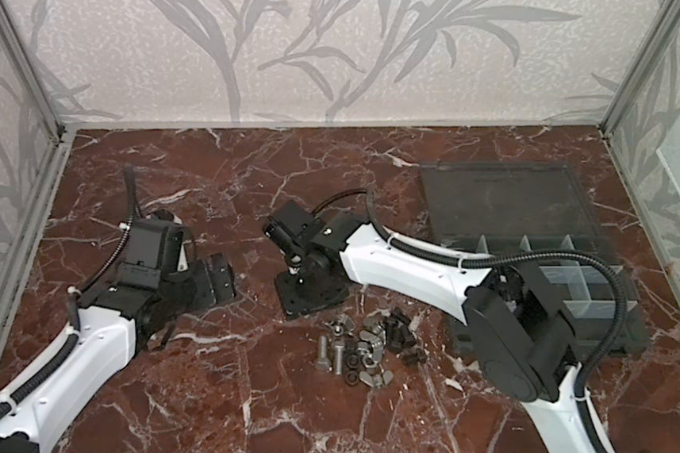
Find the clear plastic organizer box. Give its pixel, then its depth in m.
(492, 210), 1.104 m
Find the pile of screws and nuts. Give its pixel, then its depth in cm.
(364, 351), 91.2 cm
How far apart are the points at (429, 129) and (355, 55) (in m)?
0.23
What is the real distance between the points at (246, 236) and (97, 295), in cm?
45.0
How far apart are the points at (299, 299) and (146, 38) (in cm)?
59.3
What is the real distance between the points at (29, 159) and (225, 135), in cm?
40.1
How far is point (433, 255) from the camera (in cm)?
62.1
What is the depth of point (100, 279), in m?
0.68
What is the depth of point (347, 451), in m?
0.83
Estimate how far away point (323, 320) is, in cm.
95.8
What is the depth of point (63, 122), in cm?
126.8
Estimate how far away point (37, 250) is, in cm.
104.9
